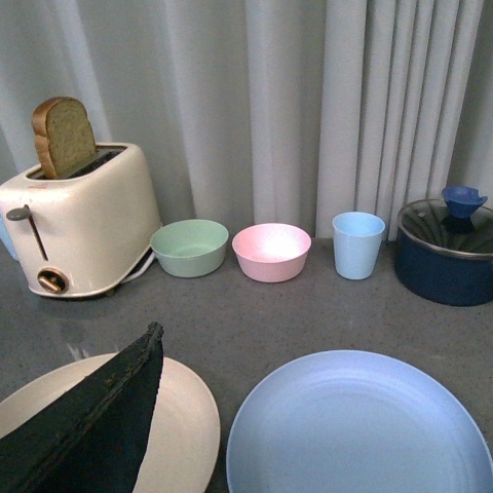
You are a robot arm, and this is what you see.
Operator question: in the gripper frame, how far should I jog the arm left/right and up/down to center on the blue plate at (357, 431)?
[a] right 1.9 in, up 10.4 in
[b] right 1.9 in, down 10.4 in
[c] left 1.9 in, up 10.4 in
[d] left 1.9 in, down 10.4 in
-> [b] right 1.9 in, down 10.4 in
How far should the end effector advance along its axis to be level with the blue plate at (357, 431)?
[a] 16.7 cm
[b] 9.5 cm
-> [a] 16.7 cm
